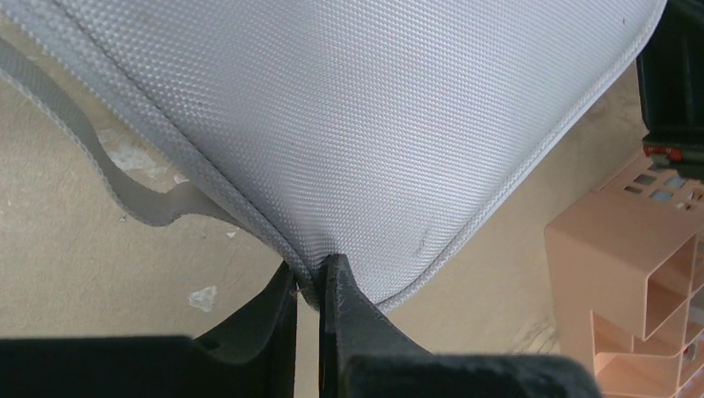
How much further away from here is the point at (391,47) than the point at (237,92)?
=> 2.1 centimetres
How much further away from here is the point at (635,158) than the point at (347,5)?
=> 28.2 centimetres
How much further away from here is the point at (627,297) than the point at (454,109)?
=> 18.5 centimetres
